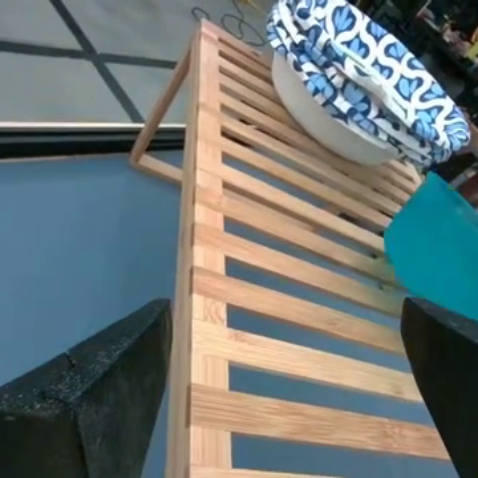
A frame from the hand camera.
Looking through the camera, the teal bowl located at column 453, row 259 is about 24.5 cm away.
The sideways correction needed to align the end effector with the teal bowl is 10.6 cm right.
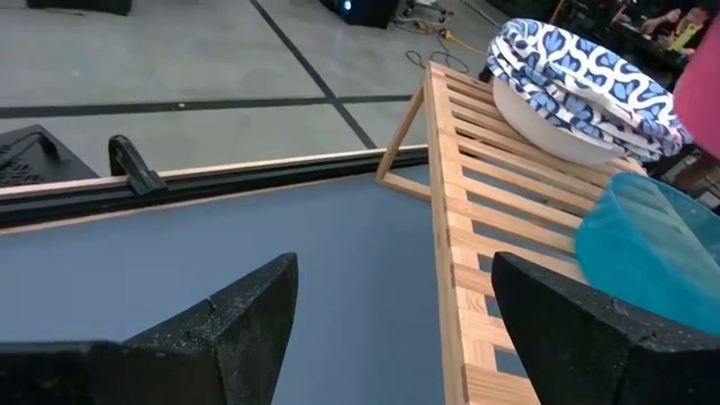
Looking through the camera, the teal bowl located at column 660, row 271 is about 18.9 cm away.
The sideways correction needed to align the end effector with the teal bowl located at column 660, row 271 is 14.6 cm right.
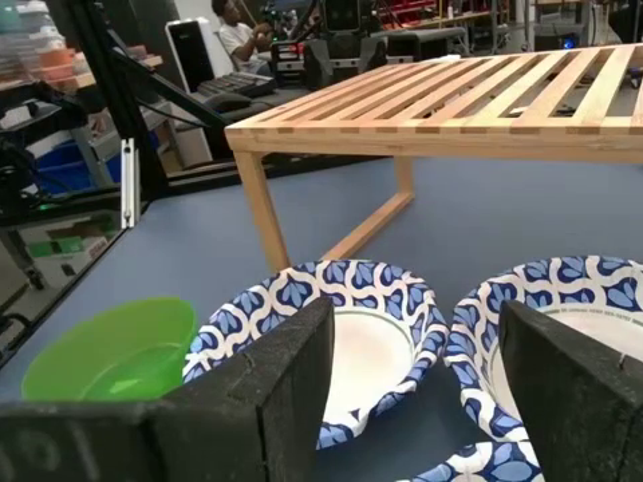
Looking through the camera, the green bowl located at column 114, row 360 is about 36.0 cm away.
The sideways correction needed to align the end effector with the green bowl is 22.9 cm left.
